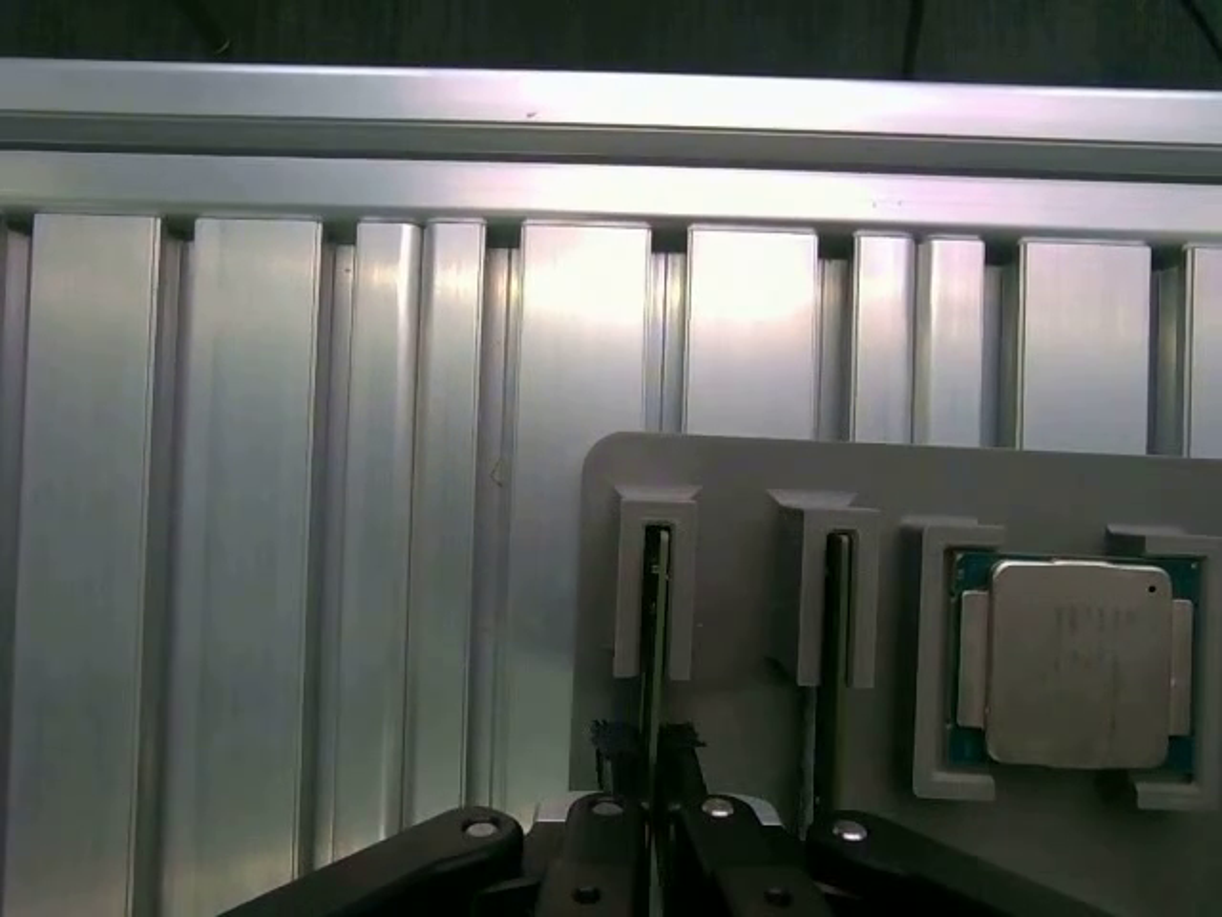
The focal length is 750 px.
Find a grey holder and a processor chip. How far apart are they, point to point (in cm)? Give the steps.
Grey holder: pixel (745, 470), depth ≈ 17.1 cm
Processor chip: pixel (1079, 660), depth ≈ 15.4 cm
Difference across the image ≈ 7.7 cm
Depth difference = 17.1 - 15.4 = 1.7 cm
Total distance = √(difference across the image² + depth difference²) = √(7.7² + 1.7²) = 7.9 cm
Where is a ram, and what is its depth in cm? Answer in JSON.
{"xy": [653, 612], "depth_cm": 14.8}
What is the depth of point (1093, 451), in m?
0.175
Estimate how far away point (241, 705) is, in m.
0.178
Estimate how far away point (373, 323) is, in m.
0.180
